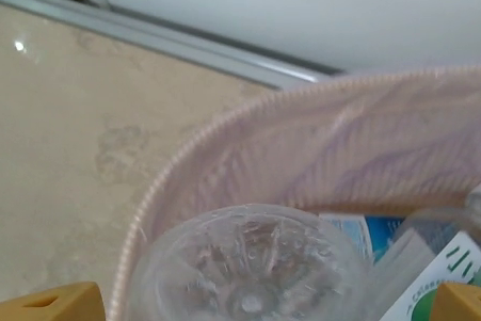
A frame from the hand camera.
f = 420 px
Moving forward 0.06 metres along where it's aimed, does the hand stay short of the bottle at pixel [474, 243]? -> Yes
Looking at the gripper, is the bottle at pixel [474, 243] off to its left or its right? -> Right
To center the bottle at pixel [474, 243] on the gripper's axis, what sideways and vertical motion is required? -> Right: 0.101 metres, down: 0.060 metres
